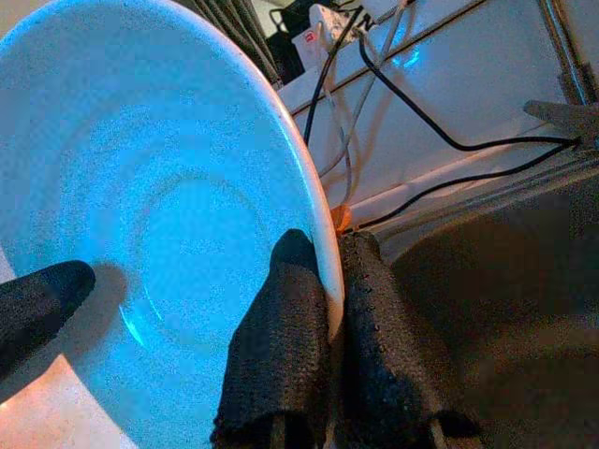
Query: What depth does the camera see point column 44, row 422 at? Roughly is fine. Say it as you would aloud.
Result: six inches
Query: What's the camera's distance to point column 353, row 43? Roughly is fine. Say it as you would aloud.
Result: eighteen inches
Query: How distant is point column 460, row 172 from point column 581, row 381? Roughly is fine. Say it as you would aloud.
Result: ten inches
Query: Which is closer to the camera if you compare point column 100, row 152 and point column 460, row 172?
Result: point column 100, row 152
